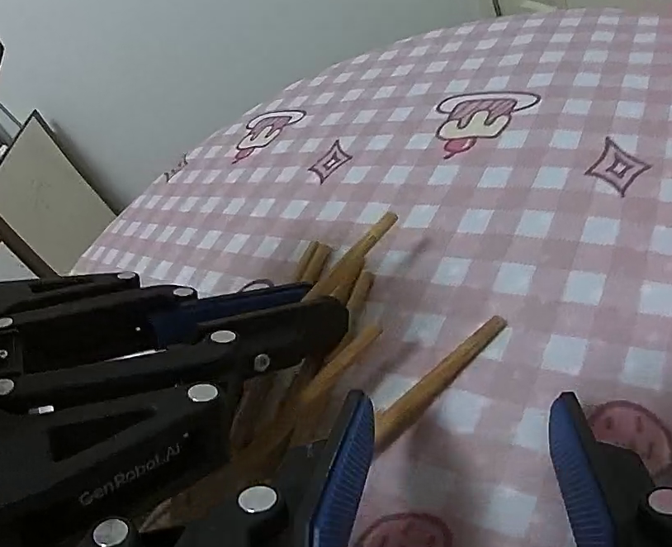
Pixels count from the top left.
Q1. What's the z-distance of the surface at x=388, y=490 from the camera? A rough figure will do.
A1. 0.14 meters, roughly.

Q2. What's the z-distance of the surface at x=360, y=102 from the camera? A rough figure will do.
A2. 0.29 meters, roughly.

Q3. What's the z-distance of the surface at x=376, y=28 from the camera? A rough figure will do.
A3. 1.49 meters, roughly.

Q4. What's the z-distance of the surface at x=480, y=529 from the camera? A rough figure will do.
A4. 0.12 meters, roughly.

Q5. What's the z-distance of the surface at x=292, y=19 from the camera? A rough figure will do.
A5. 1.40 meters, roughly.

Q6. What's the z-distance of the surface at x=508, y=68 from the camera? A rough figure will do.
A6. 0.24 meters, roughly.

